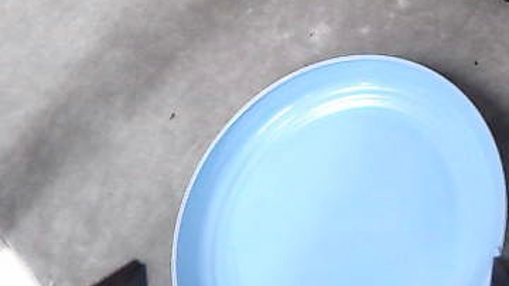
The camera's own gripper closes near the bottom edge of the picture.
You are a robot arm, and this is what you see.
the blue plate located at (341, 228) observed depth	0.357 meters
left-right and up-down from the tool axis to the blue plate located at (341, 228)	right 0.013 meters / down 0.110 meters
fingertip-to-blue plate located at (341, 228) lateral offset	right 0.013 meters
